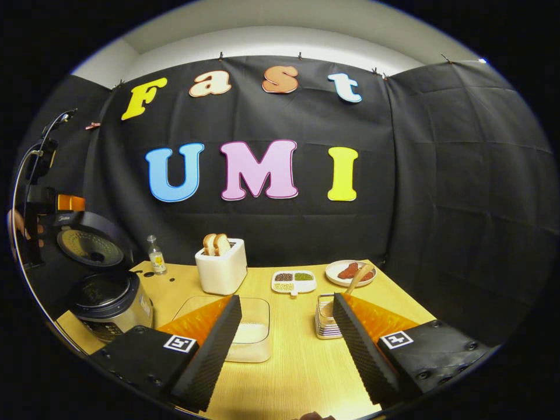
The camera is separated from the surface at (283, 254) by 36.0 inches.
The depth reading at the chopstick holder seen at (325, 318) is 12.6 inches.
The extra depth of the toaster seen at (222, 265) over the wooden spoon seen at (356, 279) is 6.0 inches.
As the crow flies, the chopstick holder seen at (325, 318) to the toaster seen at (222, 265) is 14.0 inches.
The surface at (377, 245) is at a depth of 39.1 inches.
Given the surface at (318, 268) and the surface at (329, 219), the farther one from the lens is the surface at (329, 219).
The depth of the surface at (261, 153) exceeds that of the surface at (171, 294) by 13.2 inches.
